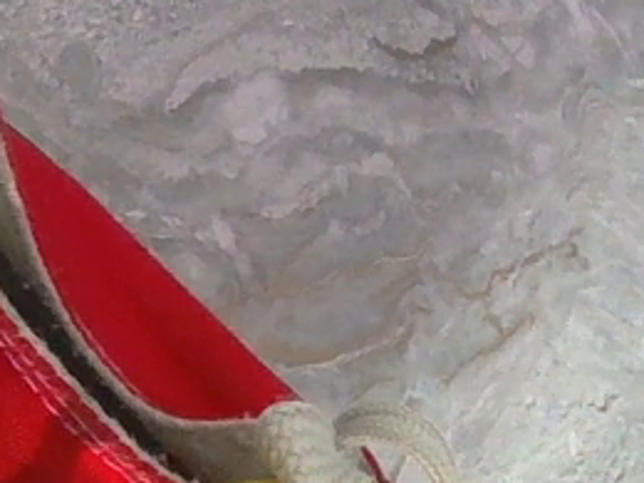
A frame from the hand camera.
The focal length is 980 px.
- Pick the farther one: pixel (590, 414) or pixel (201, 253).
- pixel (590, 414)
- how far between pixel (201, 253) and pixel (635, 92)
Report lengths in cm.
- 22.1 cm
- Please tell me whether pixel (38, 412) or pixel (266, 159) is farther from the camera.
- pixel (266, 159)
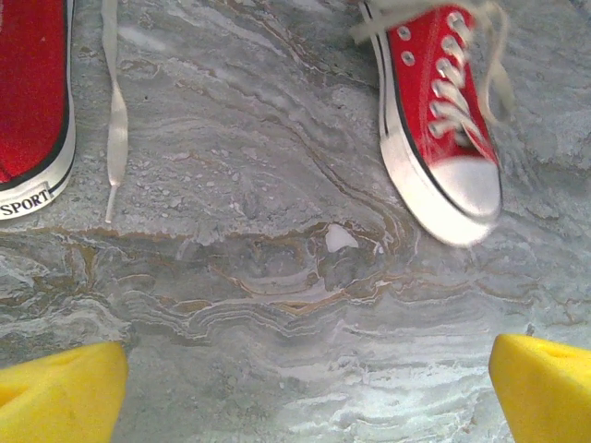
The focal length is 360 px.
- Pick the farther one: pixel (282, 317) or pixel (517, 50).
- pixel (517, 50)
- how far between pixel (492, 231) and pixel (517, 50)
Report lengths in cm.
- 28.8 cm
- Please tell me whether pixel (492, 231) or pixel (417, 130) is farther from the camera.
- pixel (492, 231)
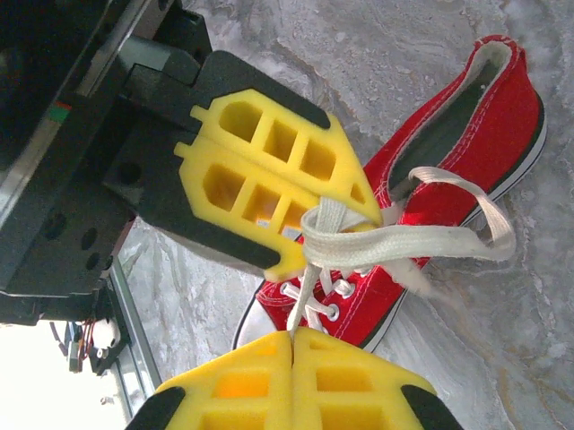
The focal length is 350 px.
- Pick the farther one: pixel (351, 73) or pixel (457, 188).
- pixel (351, 73)
- how far between pixel (440, 117) and pixel (126, 170)
Report lengths in cm.
- 15.5 cm
- Please tell me whether pixel (440, 117) or pixel (85, 365) is farther from the camera.
- pixel (85, 365)
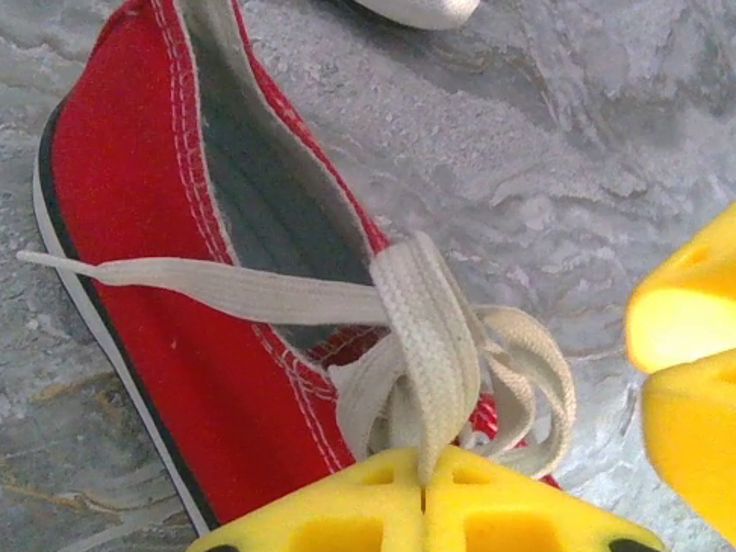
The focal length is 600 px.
- Pick the farther one: pixel (235, 71) or pixel (567, 221).
- pixel (567, 221)
- how far between pixel (52, 24) and pixel (235, 71)
Report lengths in cm.
- 9.4 cm
- Please tell me whether pixel (265, 362) or pixel (630, 428) is farther from the camera.
- pixel (630, 428)
